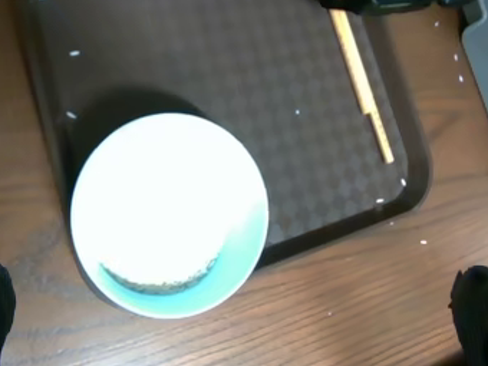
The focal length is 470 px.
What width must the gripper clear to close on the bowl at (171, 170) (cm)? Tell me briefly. The width across the bowl at (171, 170) works out to 12 centimeters.
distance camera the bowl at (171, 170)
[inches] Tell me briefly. The bowl at (171, 170) is at a depth of 12 inches.
